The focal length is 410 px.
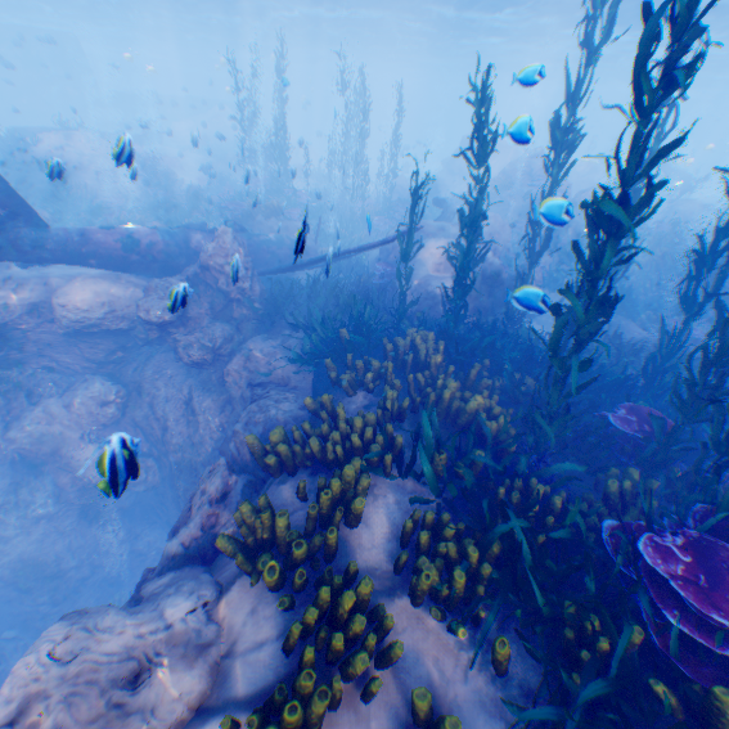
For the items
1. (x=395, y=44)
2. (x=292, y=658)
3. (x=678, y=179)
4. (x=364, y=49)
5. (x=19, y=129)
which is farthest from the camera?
(x=364, y=49)

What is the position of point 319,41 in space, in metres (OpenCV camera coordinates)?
(-4.72, -33.87, 41.79)

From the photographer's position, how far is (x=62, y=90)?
1545 inches

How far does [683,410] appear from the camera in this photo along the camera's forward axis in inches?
218

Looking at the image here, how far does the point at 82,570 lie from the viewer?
12.9 metres

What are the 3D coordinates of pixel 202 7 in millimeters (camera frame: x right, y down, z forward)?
(-13193, -29138, 32358)

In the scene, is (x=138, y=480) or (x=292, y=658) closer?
(x=292, y=658)

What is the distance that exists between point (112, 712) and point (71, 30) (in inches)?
2731

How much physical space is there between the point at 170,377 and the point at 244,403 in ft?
11.8

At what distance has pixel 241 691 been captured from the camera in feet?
12.2

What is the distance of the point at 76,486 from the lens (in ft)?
38.5

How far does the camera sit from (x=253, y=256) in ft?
45.2

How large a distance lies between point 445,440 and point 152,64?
9861cm

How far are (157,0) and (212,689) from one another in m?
45.0

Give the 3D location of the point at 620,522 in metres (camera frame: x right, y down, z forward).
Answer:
(2.95, 1.81, 4.82)

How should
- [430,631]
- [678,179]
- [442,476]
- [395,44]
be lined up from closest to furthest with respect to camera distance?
[430,631] < [442,476] < [678,179] < [395,44]

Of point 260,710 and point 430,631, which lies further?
point 430,631

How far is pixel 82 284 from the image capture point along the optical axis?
1016 cm

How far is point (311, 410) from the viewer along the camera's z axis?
7.04 meters

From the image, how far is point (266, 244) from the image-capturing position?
1417 cm

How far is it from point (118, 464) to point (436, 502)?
376 cm

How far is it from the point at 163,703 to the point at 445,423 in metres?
4.84

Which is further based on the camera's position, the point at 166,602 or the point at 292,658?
the point at 166,602
